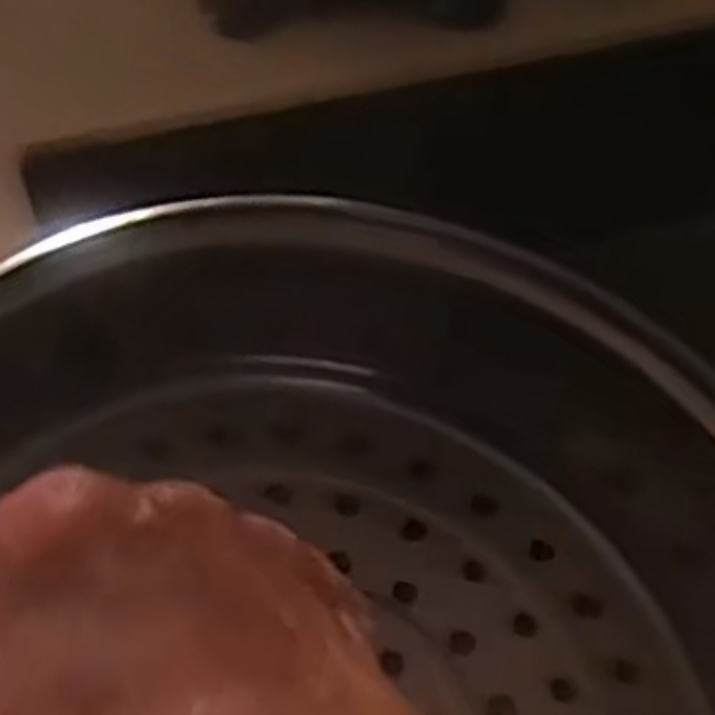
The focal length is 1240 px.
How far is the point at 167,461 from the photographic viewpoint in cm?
37.9

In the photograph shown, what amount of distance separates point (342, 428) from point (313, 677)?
0.22m

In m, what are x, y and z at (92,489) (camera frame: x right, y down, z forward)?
(-0.042, 0.021, 0.193)

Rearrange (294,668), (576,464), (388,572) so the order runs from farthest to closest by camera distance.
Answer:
(576,464), (388,572), (294,668)

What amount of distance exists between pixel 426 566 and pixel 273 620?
0.628 feet

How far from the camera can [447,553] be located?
15.21 inches

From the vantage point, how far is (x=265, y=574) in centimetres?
20.4

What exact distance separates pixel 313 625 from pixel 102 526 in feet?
0.13

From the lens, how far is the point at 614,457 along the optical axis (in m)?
0.43

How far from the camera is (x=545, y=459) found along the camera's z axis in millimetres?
438

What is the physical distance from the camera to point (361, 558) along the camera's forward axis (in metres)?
0.38

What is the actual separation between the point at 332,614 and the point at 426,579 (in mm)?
170

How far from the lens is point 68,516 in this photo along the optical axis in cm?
18.9

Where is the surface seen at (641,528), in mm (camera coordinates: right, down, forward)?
(95, 57, 423)

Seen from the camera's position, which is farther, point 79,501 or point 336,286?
point 336,286

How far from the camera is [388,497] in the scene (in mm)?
393

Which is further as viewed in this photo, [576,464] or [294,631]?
[576,464]

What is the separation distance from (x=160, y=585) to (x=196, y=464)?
0.20 meters

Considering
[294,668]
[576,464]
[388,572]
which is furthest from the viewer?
[576,464]

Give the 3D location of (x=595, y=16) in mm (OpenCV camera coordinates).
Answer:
(140, -202, 746)

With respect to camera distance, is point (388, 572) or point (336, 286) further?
point (336, 286)

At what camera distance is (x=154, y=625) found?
0.594 ft
